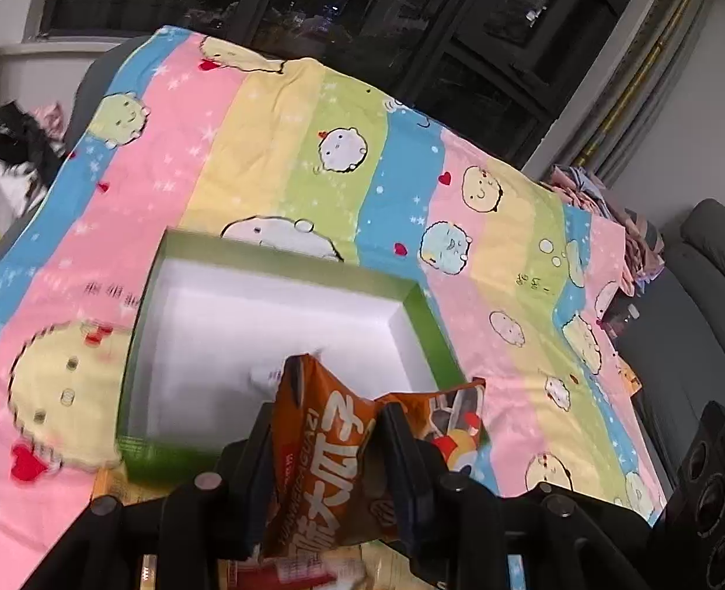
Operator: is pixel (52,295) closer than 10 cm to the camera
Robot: No.
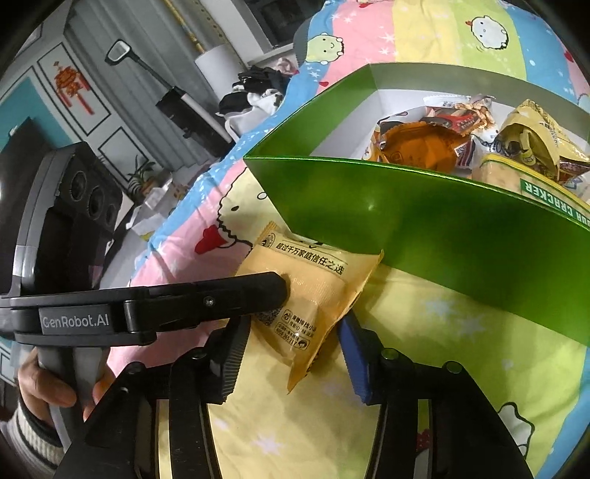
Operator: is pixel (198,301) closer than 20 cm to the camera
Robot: Yes.
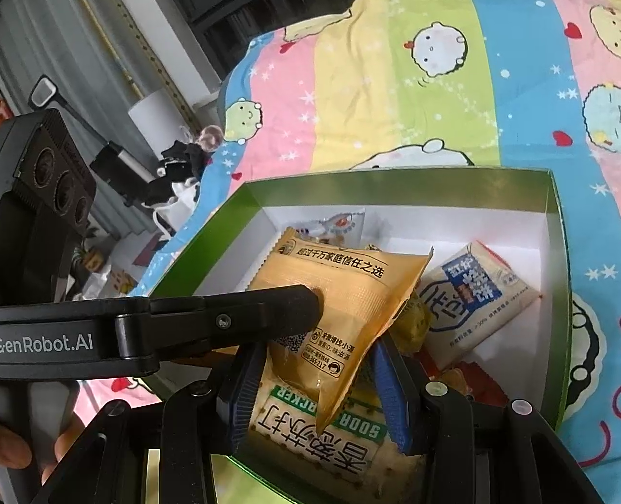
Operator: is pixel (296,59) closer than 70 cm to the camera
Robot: Yes.
